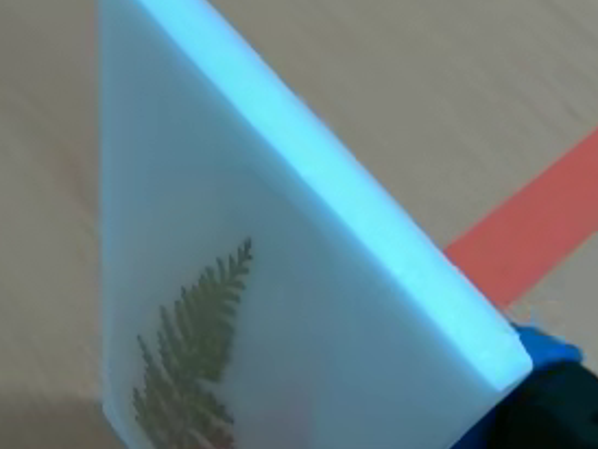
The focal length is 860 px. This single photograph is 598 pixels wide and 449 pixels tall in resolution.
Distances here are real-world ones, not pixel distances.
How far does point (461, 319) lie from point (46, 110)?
6.38 inches

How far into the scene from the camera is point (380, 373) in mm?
91

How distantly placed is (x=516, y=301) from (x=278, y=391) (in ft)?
0.352

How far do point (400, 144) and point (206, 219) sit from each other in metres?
0.130

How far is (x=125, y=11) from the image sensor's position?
0.090m

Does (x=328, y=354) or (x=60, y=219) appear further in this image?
(x=60, y=219)

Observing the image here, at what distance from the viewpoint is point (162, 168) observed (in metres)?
0.102

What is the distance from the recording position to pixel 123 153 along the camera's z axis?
0.351 feet

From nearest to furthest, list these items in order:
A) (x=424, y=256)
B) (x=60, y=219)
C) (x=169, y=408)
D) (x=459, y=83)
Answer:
(x=424, y=256) < (x=169, y=408) < (x=60, y=219) < (x=459, y=83)

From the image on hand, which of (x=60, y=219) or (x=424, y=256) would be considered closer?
(x=424, y=256)

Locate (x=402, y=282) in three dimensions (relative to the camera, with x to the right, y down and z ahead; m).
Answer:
(0.010, 0.006, 0.083)

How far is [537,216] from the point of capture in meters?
0.216

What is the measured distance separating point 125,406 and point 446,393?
90mm

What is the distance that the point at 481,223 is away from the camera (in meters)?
0.213

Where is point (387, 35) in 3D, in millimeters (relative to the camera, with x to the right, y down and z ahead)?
(24, -52, 243)

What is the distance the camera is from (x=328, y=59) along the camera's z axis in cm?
23.7

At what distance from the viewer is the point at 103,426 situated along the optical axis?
0.574ft

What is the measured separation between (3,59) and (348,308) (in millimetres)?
169

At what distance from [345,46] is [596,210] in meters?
0.079

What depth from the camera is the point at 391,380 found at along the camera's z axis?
3.56 inches

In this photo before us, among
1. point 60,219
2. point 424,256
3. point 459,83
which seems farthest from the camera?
point 459,83

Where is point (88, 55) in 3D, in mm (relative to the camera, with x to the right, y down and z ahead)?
(-57, -45, 230)
